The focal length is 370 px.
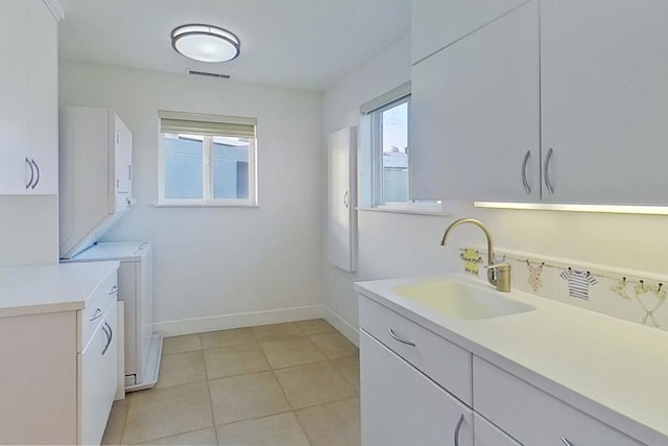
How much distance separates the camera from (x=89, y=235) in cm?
242

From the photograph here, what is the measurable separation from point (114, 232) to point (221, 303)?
1.16 m

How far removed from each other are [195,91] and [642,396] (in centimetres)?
363

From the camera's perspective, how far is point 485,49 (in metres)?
1.32

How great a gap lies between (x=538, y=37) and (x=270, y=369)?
2.62 m

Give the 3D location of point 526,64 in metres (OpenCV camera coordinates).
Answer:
(0.62, -0.51, 1.17)

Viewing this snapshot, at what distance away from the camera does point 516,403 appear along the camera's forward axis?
34.6 inches

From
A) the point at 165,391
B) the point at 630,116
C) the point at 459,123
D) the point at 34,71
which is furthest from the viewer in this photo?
the point at 165,391

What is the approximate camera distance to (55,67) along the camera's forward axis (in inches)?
83.7

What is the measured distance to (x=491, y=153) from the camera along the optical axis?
1.32 m

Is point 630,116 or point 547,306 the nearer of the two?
point 630,116

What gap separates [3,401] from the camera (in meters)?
1.38

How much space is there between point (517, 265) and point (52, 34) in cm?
275

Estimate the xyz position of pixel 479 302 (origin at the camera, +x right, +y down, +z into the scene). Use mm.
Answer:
(634, 345, 1590)

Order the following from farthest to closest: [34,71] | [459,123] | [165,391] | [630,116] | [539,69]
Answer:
1. [165,391]
2. [34,71]
3. [459,123]
4. [539,69]
5. [630,116]

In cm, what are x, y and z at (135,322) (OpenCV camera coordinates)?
(-134, 67, 246)

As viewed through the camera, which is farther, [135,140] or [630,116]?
[135,140]

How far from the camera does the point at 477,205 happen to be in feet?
5.77

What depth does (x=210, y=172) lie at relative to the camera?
3.60 meters

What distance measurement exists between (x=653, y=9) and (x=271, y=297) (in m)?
3.49

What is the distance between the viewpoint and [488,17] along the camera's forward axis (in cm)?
131

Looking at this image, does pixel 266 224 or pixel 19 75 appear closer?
pixel 19 75

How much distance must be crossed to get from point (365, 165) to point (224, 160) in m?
1.50
